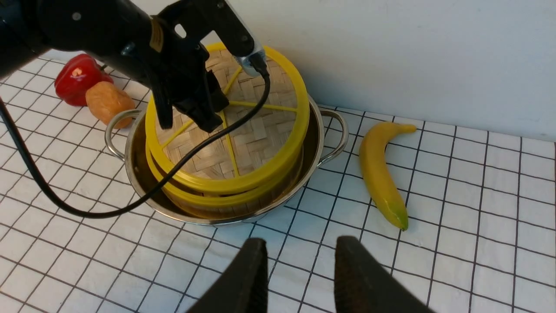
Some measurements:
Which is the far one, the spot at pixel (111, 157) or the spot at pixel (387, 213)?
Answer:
The spot at pixel (111, 157).
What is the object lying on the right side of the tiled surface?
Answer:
It is a yellow banana with a greenish tip.
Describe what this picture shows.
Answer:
A black robot gripper is next to a yellow-rimmed woven basket sitting in a two-handled metal pan on a white tiled surface, with a banana to the right and a red and a brown object to the left.
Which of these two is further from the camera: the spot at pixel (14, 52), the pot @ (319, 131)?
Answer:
The pot @ (319, 131).
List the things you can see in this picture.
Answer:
banana, yellow-rimmed woven basket, metal pan with handles, red object, brown roundish object, black gripper, black cable
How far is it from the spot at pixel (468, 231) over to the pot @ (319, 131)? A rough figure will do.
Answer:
Approximately 239 millimeters.
